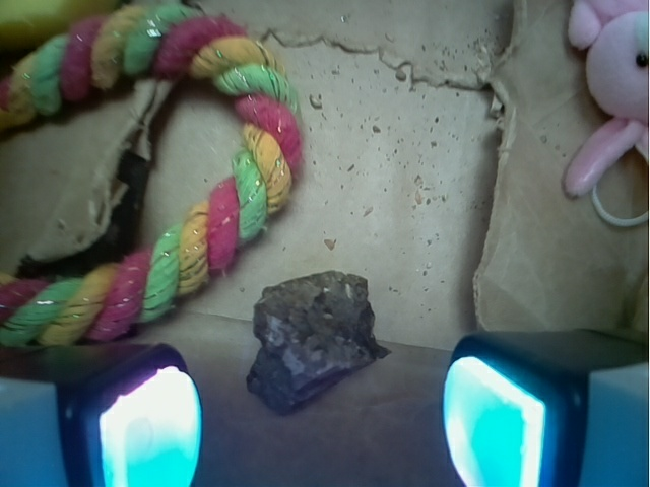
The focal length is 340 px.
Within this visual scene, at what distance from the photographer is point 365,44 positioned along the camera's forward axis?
0.115 m

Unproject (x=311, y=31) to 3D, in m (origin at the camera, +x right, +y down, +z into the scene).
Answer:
(0.001, -0.076, 0.115)

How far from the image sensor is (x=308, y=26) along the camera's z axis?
11.5cm

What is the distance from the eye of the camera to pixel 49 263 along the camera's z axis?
3.59 inches

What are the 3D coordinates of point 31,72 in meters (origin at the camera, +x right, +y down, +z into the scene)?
(-0.088, -0.056, 0.096)

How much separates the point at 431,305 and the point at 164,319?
0.280ft

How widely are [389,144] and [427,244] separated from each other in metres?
0.036

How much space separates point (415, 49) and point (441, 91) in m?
0.018

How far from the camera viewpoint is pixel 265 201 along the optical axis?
0.099m

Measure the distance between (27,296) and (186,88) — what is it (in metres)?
0.082

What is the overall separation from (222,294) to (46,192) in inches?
2.66

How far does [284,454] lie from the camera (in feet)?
0.323

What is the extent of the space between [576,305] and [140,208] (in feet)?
0.470

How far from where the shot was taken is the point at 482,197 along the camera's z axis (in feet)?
0.365

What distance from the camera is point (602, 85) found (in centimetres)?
9.8

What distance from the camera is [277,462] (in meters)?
0.098

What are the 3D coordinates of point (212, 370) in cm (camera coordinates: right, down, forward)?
(-3.0, 3.8, 10.2)

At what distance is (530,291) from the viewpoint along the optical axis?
10.0 cm
